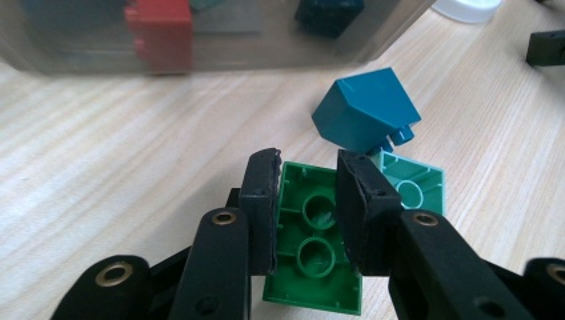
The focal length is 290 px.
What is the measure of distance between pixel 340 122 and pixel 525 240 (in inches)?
4.87

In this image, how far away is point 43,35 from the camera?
0.104 metres

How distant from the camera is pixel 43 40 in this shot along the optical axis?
0.349 feet

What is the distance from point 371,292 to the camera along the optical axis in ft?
0.409

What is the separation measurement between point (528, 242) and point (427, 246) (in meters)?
0.142

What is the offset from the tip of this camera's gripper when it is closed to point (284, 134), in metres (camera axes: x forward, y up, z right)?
(0.031, 0.019, -0.009)

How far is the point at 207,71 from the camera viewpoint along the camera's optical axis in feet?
0.475

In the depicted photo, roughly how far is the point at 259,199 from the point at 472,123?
6.47 inches

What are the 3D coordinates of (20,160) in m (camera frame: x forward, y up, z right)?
(0.112, 0.000, -0.101)

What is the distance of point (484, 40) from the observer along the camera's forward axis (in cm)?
21.2

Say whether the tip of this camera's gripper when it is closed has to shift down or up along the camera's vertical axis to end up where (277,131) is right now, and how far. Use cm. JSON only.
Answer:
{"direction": "up", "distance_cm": 2.1}

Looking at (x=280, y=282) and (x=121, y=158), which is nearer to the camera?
(x=280, y=282)

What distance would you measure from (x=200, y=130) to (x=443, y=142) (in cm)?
13.5

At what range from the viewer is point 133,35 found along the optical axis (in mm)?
113

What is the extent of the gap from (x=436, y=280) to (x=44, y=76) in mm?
162

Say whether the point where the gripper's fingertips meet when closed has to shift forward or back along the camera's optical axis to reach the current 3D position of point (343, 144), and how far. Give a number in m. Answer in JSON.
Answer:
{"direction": "forward", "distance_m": 0.034}

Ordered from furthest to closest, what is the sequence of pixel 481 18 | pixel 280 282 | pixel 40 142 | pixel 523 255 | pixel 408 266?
1. pixel 481 18
2. pixel 523 255
3. pixel 40 142
4. pixel 280 282
5. pixel 408 266

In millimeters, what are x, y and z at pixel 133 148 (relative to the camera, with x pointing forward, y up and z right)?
(124, 5, -63)

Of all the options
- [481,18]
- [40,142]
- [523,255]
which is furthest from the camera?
[481,18]

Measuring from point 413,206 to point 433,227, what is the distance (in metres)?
0.061

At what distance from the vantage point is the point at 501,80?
0.657ft

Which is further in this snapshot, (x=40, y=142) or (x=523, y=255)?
(x=523, y=255)

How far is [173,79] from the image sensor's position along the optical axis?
140mm

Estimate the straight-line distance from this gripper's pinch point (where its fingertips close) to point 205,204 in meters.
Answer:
0.045

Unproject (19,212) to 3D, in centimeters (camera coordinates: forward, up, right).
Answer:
(10.5, -2.0, -9.6)

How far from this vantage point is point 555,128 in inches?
7.68

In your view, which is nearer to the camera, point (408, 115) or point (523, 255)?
point (408, 115)
